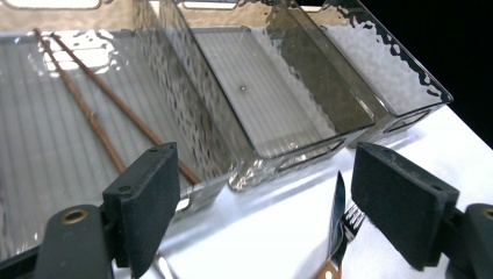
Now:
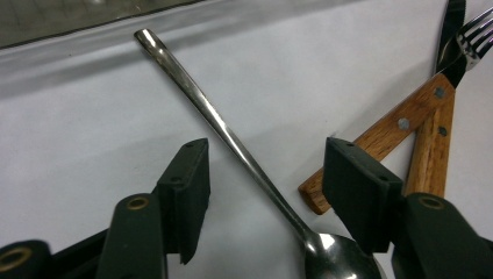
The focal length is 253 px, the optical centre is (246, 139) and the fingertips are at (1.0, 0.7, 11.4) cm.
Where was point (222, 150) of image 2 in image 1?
out of view
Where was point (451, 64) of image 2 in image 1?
[337, 248]
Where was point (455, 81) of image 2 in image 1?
[340, 259]
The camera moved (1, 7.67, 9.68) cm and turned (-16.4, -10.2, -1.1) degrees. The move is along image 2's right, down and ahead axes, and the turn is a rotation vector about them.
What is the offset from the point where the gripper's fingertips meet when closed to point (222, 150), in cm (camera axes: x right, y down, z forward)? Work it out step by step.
Same point in image 1: out of view, so can't triangulate
Estimated depth ≈ 12.3 cm
Right of the camera = (x - centre x) * depth / focal length = (222 - 246) * 12.3 / 253 = -1.2 cm
Down from the camera = (y - centre y) * depth / focal length = (150 - 139) * 12.3 / 253 = 0.5 cm
Offset = (right, down, depth) - fingertips = (-1.2, 0.5, 12.3) - (1.0, 0.7, 11.4) = (-2.2, -0.2, 0.9) cm
Between the fingers? maybe
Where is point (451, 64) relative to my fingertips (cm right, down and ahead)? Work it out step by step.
Same point in image 1: (337, 248)
Lens distortion: small
With the camera's turn undone = (337, 248) rotated by (16.4, 10.2, 1.1) degrees = (381, 177)
Shift in y = 177 - 64 = 113 px
Pixels from centre = 177 - 139 = 38 px
Depth = (focal length * move down - pixels from centre * move ahead) / shift = (253 * 7.67 - 38 * 9.68) / 113 = (1940.51 - 367.84) / 113 = 1572.67 / 113 = 13.9 cm
Right of the camera ≈ 11.4 cm
Down from the camera ≈ -4.2 cm
Offset = (right, down, depth) - fingertips = (11.4, -4.2, 13.9) - (1.0, 0.7, 11.4) = (10.4, -4.9, 2.5) cm
Between the fingers? no
